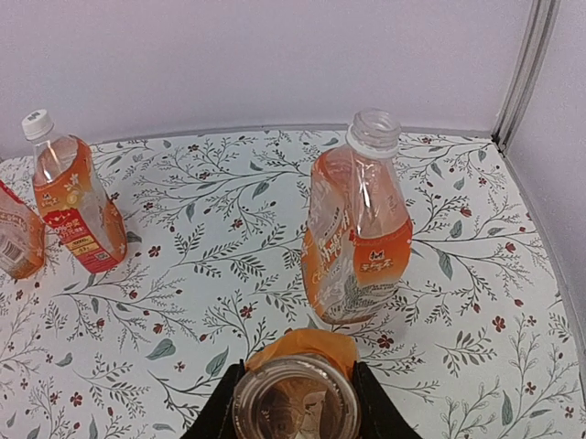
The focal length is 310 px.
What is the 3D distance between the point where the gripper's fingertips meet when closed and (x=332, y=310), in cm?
15.1

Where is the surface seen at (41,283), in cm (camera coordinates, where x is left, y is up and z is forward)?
(34.9, -9.0, 32.7)

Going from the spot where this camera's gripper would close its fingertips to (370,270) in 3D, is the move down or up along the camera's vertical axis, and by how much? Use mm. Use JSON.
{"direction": "up", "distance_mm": 21}

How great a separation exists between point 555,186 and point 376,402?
0.477m

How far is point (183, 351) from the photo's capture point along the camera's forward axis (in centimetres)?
27.4

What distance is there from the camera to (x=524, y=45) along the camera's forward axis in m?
0.345

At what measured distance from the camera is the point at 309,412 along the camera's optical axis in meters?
0.066

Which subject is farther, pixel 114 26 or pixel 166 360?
pixel 114 26

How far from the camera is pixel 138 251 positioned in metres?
0.351

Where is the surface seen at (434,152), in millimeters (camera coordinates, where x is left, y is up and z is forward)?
(-211, 99, 432)

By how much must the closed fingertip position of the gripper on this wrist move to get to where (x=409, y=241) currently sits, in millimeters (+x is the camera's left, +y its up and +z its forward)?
(-69, 38, 88)

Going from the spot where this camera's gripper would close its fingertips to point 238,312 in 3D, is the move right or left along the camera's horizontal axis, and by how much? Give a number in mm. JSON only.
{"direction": "left", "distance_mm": 57}

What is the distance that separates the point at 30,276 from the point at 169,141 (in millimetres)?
315

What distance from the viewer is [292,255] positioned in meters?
0.337

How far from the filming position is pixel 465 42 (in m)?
0.367

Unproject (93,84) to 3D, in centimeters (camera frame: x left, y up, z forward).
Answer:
(35.4, 23.5, 43.7)

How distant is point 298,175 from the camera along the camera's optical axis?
1.363 ft

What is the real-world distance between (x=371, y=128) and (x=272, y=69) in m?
0.334

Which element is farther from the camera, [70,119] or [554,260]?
[70,119]

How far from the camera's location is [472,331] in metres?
0.264

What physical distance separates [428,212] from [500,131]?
27.8cm

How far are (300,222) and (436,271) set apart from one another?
16.4 cm

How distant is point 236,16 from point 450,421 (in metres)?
0.532

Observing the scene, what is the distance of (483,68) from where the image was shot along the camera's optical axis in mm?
393

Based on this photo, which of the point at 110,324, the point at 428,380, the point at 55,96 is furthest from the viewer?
the point at 55,96

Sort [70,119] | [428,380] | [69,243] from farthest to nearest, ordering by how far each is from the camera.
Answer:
[70,119], [69,243], [428,380]

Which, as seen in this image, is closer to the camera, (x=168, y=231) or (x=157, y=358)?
(x=157, y=358)
